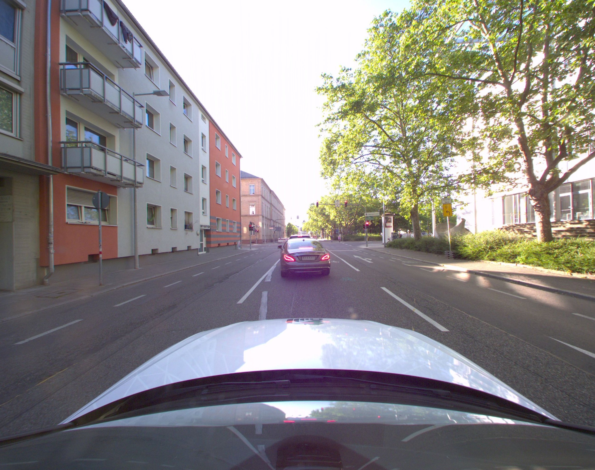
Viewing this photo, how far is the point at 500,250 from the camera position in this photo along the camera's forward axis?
33.0 ft

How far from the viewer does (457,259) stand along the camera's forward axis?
12.2 m

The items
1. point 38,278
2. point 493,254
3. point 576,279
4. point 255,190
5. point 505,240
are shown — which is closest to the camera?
point 576,279

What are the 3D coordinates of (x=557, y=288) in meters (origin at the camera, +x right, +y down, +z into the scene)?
(6.89, 1.46, 5.99)

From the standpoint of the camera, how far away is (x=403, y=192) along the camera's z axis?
56.1 ft

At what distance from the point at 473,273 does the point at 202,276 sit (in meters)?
10.8

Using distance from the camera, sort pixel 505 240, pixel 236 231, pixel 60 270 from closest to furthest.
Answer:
pixel 60 270 < pixel 505 240 < pixel 236 231

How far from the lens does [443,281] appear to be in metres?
7.35

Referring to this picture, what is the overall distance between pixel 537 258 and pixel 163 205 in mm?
18194

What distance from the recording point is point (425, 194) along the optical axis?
66.8 ft

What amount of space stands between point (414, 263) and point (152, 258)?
1454 cm

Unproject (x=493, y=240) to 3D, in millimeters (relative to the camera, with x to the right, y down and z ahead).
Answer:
(9517, 322, 11027)

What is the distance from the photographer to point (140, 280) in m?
8.60

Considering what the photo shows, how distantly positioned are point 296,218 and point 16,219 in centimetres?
4404

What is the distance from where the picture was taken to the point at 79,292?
679 centimetres

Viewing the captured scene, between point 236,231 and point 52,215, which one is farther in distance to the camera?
point 236,231

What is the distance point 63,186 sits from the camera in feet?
25.9

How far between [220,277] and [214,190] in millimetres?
14433

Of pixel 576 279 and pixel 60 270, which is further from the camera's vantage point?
pixel 60 270

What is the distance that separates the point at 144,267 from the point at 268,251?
12.6 m

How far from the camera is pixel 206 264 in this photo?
13.5 metres

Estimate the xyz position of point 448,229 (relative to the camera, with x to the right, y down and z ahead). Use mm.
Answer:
(10792, -325, 16406)

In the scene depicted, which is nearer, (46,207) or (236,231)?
(46,207)
